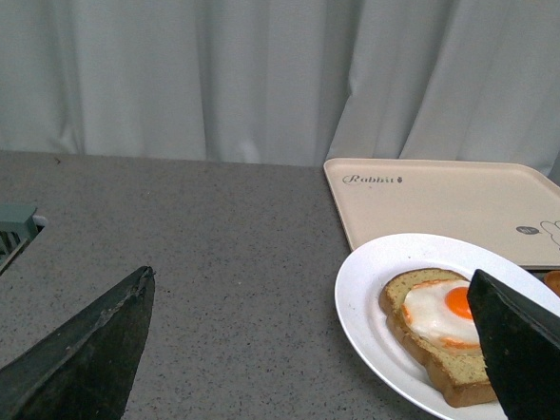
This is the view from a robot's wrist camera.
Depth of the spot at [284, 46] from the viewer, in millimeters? The camera is 542 mm from the spot at [284, 46].
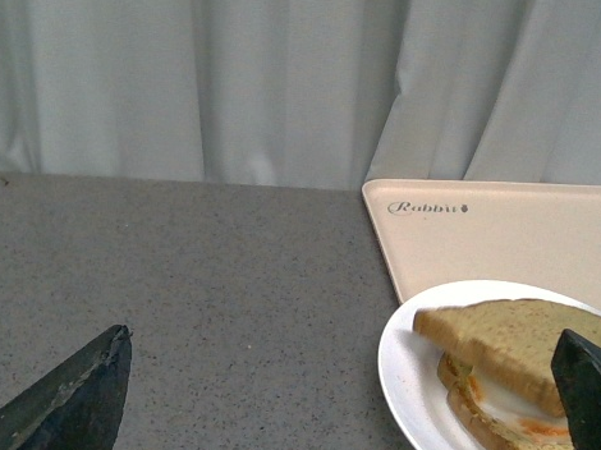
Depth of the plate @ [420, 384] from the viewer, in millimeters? The camera is 363 mm from the plate @ [420, 384].
